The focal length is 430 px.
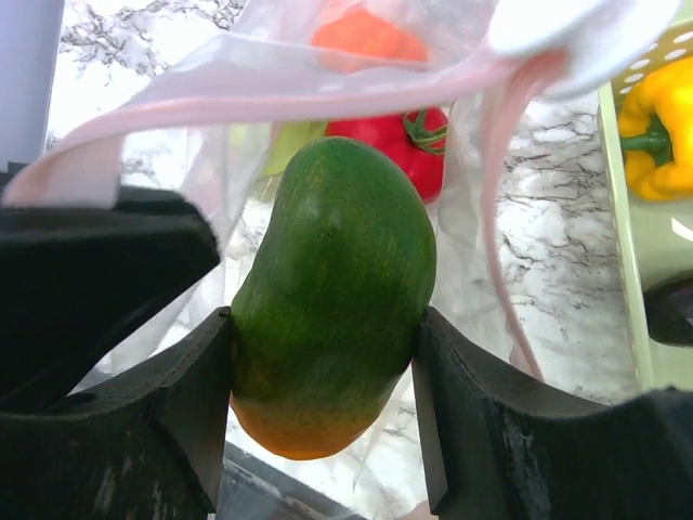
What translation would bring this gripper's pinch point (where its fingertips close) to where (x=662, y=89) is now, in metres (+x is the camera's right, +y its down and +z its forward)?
(0.152, -0.101, 0.047)

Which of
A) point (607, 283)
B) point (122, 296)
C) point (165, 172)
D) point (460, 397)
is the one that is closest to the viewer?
point (122, 296)

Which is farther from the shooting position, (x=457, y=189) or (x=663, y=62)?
(x=457, y=189)

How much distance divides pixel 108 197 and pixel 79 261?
1.2cm

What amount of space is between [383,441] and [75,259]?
1.015ft

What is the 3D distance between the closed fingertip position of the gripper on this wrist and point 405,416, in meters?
0.206

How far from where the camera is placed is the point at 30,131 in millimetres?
526

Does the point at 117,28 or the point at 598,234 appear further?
the point at 117,28

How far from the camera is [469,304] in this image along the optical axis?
302 millimetres

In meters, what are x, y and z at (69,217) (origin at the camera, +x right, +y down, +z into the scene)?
(-0.043, -0.007, 0.065)

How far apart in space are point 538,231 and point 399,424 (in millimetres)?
176

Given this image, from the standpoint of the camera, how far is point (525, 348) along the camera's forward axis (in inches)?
11.30

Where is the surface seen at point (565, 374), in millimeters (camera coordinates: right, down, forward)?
(143, 73, 278)

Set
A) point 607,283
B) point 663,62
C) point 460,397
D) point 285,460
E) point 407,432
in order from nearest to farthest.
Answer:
point 460,397 < point 663,62 < point 607,283 < point 407,432 < point 285,460

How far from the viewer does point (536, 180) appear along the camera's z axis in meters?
0.282

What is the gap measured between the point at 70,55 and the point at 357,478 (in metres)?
0.534

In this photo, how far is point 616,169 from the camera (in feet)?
0.634

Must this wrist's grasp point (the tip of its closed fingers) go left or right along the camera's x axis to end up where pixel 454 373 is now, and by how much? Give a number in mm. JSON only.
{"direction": "right", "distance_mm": 30}

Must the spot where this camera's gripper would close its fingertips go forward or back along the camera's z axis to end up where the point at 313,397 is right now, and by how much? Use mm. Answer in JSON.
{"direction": "back", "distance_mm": 29}

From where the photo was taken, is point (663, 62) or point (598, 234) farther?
point (598, 234)

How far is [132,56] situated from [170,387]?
0.459 meters

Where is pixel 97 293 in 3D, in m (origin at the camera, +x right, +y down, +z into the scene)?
(-0.043, 0.005, 0.071)

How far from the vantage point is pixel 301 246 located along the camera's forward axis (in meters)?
0.107

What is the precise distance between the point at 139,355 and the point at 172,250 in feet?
1.366

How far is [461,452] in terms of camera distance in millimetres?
96

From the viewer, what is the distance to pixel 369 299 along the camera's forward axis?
112 millimetres

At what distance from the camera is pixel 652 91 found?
0.657 ft
